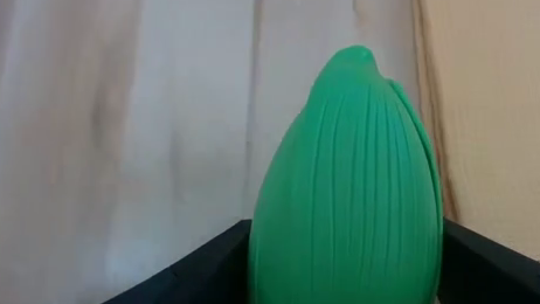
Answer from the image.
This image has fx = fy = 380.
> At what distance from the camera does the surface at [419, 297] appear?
roughly 6.9 centimetres
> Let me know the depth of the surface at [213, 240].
roughly 9.2 centimetres
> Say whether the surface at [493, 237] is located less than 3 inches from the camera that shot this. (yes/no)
no
